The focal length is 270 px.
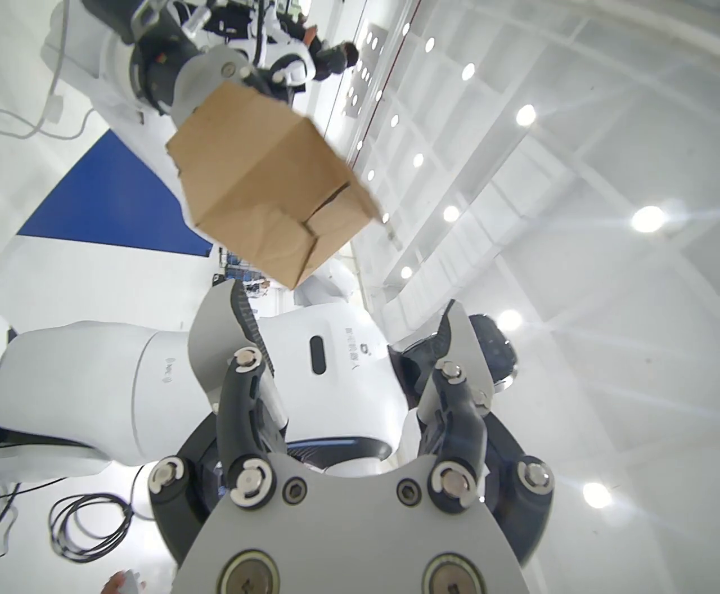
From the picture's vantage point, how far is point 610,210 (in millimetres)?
3086

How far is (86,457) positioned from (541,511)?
1.800ft

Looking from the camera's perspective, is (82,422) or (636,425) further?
(636,425)

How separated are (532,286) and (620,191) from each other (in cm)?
152.5

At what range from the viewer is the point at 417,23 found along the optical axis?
5.91m

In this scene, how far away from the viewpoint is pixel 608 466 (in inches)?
101.41

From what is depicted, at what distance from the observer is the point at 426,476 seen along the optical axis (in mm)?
63

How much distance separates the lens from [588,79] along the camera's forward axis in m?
3.35

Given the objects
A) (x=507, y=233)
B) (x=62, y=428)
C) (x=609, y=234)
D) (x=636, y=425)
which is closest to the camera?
(x=62, y=428)

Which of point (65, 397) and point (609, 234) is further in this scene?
point (609, 234)

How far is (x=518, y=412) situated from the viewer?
3.71m

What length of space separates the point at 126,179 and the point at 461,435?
4.174ft

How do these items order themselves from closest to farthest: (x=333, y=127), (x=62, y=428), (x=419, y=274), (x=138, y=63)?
(x=138, y=63) < (x=62, y=428) < (x=419, y=274) < (x=333, y=127)

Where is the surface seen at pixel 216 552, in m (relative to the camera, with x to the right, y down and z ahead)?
(-0.027, 0.049, 0.050)

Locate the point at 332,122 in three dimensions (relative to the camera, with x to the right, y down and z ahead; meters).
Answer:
(-0.493, -4.968, 7.238)

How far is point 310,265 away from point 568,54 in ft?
19.33

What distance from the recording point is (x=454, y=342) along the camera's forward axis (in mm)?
101

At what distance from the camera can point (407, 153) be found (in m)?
6.25

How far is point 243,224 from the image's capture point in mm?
148

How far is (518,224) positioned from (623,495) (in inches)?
141.12

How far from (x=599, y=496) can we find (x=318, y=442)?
3.87m

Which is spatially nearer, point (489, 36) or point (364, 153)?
point (489, 36)

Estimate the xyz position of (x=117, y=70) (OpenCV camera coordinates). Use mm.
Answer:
(-182, -182, 189)
